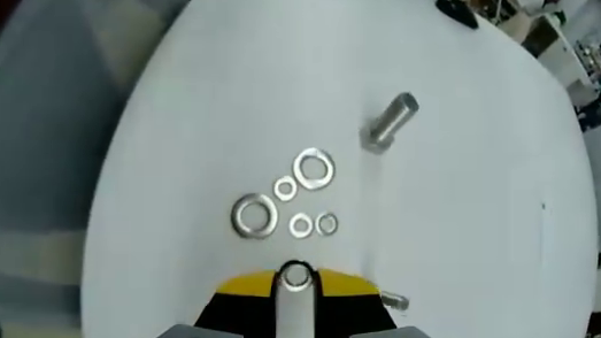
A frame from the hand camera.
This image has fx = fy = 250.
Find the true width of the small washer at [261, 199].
35 mm.
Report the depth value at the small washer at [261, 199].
188 mm.
